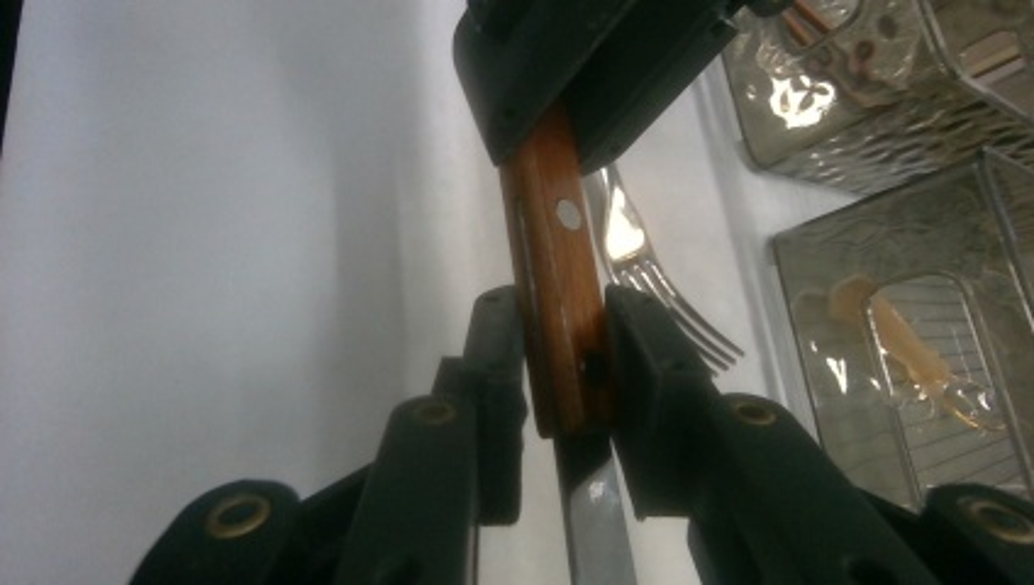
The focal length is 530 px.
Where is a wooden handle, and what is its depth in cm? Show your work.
Location: (547, 218)
Opposite edges: (514, 276), (594, 265)
Apparent size = sqrt((594 - 514)^2 + (276 - 265)^2) = 81 px
Real size ≈ 1.2 cm
Depth = focal length * real size / apparent size = 530 * 1.2 / 81 = 7.9 cm
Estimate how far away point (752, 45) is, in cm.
22.9
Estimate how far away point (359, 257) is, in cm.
12.7
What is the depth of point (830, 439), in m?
0.202
